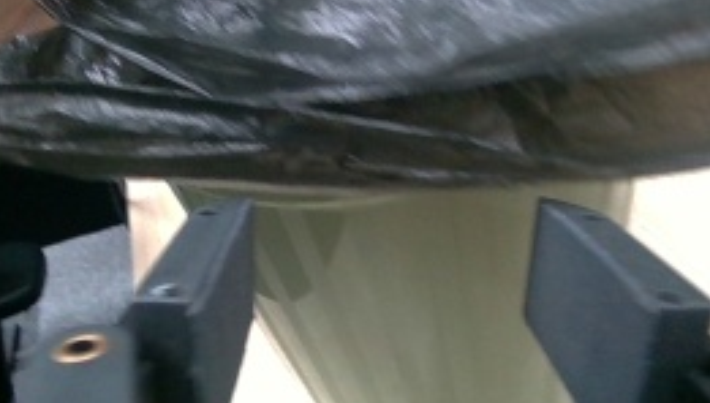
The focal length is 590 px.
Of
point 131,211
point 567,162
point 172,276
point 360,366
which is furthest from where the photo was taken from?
point 131,211

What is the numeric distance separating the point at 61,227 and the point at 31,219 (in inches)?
2.54

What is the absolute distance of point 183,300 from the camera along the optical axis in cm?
7.5

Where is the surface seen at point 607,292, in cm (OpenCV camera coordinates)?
(3.5, 1.3, 8.3)

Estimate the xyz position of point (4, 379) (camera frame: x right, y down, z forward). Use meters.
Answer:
(-0.314, 0.160, 0.517)

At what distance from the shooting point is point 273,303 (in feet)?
0.737

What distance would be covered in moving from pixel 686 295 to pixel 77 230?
142.4 centimetres

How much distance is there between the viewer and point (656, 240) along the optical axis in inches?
13.30

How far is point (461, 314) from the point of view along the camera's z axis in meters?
0.199

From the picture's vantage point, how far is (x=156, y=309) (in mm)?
75

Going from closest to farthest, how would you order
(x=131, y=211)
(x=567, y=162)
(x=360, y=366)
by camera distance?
(x=567, y=162) < (x=360, y=366) < (x=131, y=211)

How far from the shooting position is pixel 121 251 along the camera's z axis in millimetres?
1643

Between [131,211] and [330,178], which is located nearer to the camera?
[330,178]

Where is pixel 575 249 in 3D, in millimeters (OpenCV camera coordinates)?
(34, 7, 92)

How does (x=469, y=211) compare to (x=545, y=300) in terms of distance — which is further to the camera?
(x=469, y=211)

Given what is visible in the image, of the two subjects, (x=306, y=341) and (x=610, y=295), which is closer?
(x=610, y=295)

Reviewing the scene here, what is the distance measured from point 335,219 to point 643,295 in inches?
4.38

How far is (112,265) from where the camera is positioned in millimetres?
1607

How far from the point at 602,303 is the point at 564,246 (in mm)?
13

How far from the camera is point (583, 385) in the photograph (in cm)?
9.0

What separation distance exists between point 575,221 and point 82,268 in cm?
173.3

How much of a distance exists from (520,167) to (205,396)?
3.87 inches

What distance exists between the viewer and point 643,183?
376 mm
